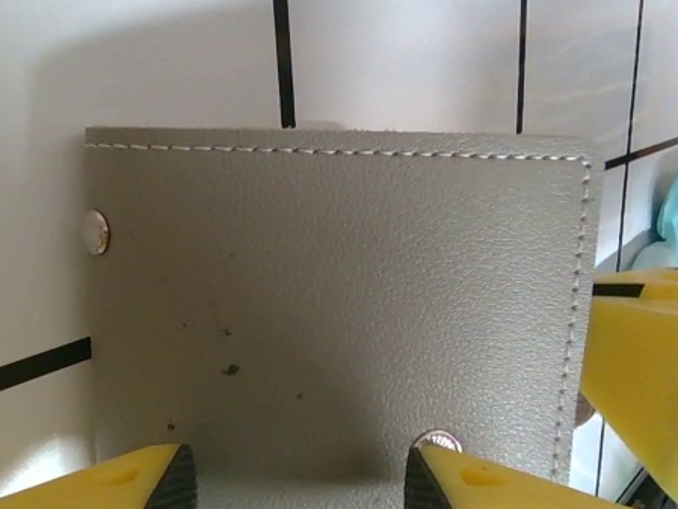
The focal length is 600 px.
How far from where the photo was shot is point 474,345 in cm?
9.6

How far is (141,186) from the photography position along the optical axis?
0.09 metres

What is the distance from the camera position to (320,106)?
0.426ft

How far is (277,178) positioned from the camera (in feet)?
0.29

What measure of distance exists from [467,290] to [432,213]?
1.3 cm

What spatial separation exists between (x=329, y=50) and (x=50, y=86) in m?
0.06

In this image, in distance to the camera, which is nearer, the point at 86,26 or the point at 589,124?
the point at 86,26

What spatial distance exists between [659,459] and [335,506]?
0.204 feet

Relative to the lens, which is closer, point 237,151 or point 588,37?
point 237,151

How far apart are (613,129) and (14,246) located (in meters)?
0.24

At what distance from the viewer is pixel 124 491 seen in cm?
7.2

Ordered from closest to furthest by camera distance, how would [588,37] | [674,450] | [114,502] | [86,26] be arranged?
[114,502] < [86,26] < [674,450] < [588,37]

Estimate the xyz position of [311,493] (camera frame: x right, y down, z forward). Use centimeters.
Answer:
(-0.5, 3.9, 9.7)

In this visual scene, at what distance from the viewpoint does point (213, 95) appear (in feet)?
0.36

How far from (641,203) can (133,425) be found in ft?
0.90

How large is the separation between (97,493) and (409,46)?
0.12m

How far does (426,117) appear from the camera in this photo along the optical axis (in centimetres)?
15.9

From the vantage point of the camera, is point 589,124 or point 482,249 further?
point 589,124

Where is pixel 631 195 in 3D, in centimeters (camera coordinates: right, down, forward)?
(13.4, -2.7, 28.3)

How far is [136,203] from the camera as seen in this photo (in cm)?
8.8

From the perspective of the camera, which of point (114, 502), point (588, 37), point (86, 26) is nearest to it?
point (114, 502)

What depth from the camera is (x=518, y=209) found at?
0.09 m

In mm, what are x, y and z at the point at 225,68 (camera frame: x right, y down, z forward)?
(-21, -35, 110)
